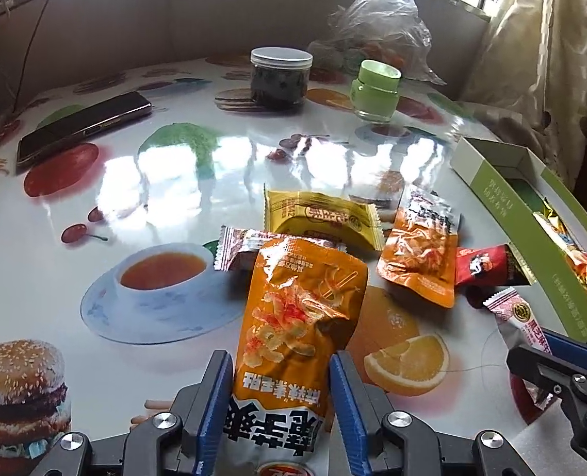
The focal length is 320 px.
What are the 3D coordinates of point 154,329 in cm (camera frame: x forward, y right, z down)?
(14.8, -7.2, 4.6)

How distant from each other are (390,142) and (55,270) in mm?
322

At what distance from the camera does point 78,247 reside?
0.177 m

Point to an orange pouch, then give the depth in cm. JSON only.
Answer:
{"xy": [298, 346], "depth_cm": 11.4}

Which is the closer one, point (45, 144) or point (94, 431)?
point (94, 431)

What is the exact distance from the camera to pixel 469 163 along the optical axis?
27.5 cm

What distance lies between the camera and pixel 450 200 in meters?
0.263

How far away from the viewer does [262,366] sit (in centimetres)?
10.9

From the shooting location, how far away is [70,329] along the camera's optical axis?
0.454 feet

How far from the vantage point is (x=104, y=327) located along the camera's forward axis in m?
0.143

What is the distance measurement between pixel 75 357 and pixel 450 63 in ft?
2.929

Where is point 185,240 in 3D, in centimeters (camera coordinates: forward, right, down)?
(19.1, -6.7, 0.1)

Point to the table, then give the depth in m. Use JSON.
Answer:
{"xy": [22, 264], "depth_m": 0.161}

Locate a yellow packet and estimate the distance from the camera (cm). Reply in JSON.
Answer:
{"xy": [322, 217], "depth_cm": 19.2}

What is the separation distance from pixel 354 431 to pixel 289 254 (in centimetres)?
8.4

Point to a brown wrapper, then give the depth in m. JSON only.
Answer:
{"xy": [242, 251], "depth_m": 0.169}

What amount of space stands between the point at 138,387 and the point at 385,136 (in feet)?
1.059

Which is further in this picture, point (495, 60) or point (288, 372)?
point (495, 60)

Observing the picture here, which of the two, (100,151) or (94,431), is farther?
(100,151)

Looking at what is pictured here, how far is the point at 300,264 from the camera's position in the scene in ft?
0.457

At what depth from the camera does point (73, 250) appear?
17.5cm
